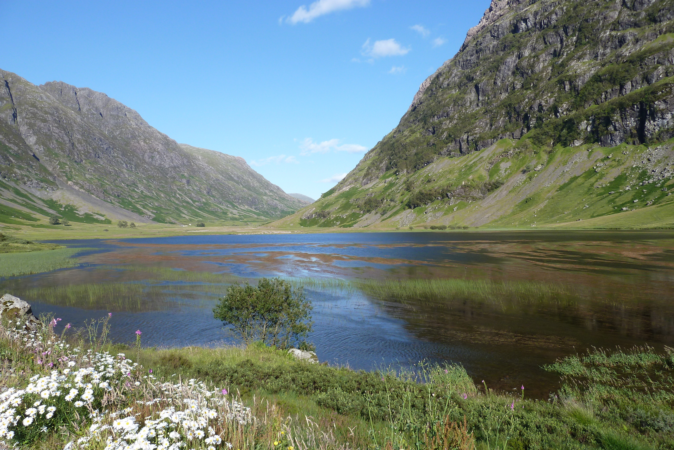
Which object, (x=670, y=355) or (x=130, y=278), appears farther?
(x=130, y=278)

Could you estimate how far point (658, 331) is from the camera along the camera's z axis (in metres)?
26.2

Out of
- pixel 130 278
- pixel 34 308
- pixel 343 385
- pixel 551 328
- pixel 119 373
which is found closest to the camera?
pixel 119 373

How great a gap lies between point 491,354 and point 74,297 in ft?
163

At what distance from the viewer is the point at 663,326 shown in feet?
90.2

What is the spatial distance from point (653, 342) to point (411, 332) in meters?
17.8

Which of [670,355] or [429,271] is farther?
[429,271]

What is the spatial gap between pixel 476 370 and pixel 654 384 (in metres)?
8.65

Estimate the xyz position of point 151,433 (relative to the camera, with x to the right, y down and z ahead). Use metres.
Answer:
(-2.88, 3.25, 4.98)

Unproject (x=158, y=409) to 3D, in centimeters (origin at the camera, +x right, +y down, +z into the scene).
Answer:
(-371, 382, 663)

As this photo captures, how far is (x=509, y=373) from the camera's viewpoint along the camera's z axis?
20.3 m

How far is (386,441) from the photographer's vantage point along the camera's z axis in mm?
6684

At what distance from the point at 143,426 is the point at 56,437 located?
5.28 feet

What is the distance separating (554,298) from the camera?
126ft

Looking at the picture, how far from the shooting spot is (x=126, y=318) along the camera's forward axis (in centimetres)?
3431

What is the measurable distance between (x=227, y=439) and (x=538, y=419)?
10016 mm

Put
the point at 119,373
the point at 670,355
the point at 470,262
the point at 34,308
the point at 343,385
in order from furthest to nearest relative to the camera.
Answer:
the point at 470,262 > the point at 34,308 > the point at 670,355 > the point at 343,385 > the point at 119,373

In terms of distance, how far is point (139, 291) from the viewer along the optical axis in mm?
46938

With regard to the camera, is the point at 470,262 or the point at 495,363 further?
the point at 470,262

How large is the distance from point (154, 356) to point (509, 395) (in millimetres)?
18194

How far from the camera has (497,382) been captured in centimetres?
1912

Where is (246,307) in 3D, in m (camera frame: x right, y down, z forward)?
(-7.14, 6.52, 25.33)

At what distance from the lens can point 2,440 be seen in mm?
5406
